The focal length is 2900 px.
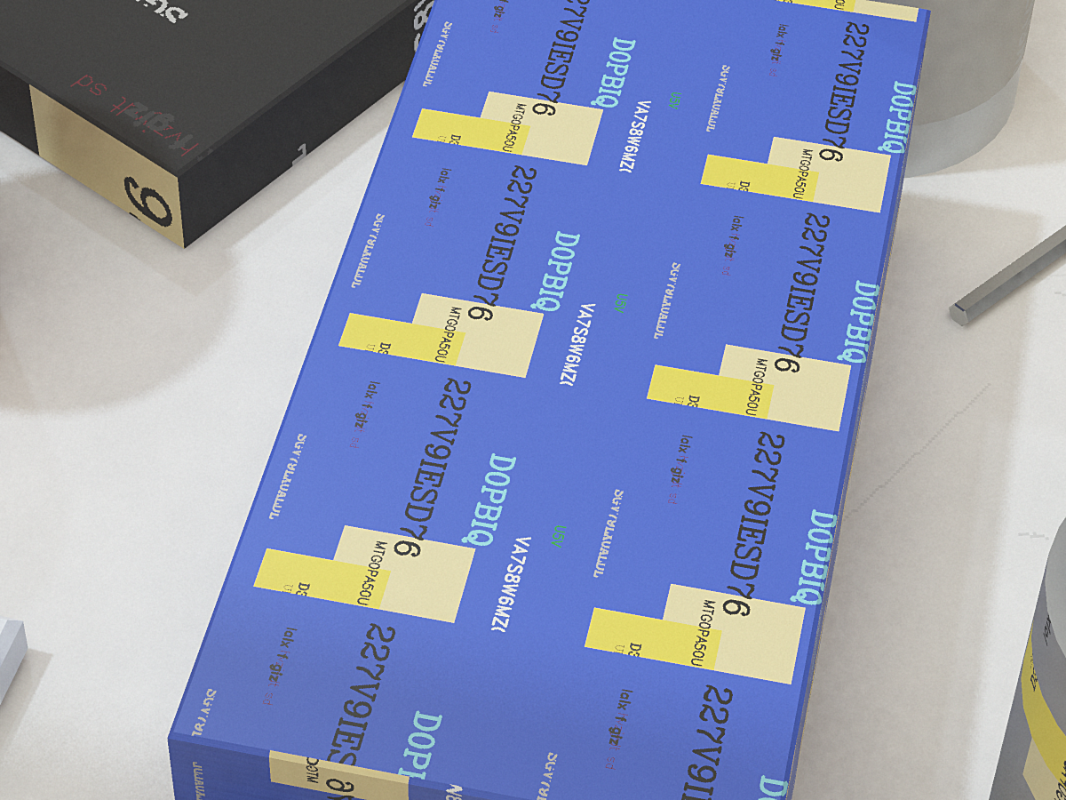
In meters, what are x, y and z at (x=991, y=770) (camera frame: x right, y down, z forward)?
(0.081, 0.065, 0.513)

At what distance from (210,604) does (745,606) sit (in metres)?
0.12

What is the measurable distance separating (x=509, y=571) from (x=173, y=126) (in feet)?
0.54

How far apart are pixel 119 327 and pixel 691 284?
0.13 m

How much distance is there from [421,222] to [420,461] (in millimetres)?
56

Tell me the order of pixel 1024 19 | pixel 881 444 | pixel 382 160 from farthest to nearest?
pixel 1024 19, pixel 881 444, pixel 382 160

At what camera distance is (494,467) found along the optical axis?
1.571 ft

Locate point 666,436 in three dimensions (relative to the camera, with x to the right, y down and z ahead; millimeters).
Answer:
(22, 6, 484)

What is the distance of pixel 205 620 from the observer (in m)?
0.53

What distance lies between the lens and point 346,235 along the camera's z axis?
59.9 cm

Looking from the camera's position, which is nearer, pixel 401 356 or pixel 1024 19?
pixel 401 356

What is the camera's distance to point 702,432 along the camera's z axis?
1.591ft

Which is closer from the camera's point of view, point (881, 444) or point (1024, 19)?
point (881, 444)

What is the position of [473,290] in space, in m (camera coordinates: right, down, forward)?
(-0.010, -0.019, 0.506)

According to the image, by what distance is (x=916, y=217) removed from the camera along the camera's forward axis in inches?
23.85

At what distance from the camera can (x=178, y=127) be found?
0.59 m

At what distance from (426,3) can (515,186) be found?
0.11 meters

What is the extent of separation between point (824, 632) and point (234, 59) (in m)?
0.18

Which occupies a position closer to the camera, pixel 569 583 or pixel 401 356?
pixel 569 583

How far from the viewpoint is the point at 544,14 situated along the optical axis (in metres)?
0.56

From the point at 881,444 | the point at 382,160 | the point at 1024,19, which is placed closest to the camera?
the point at 382,160

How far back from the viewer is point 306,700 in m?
0.45

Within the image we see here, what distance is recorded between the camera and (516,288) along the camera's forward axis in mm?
507
